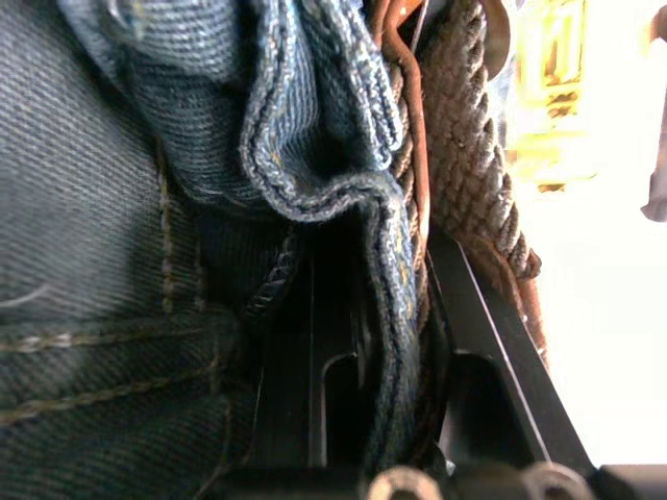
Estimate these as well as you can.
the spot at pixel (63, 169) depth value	2 inches
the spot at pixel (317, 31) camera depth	2 inches
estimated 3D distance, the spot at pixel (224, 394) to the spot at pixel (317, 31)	2 inches
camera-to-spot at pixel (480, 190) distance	3 inches
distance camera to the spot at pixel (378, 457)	2 inches
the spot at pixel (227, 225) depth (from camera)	3 inches
